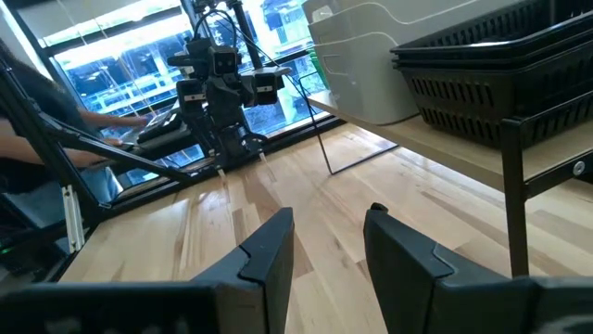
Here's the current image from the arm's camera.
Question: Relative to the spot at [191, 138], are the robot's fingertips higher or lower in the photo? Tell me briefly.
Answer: In the photo, the robot's fingertips appear lower than the spot at [191, 138].

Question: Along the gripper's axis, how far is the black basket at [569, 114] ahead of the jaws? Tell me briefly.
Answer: Around 7.0 centimeters to go.

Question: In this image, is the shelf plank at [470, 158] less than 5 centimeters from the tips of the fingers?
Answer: Nope.

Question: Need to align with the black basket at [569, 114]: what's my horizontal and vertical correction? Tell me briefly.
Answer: Approximately 13.8 centimeters to the right and 2.6 centimeters up.

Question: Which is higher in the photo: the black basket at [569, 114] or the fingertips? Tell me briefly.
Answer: The black basket at [569, 114] is higher in the photo.

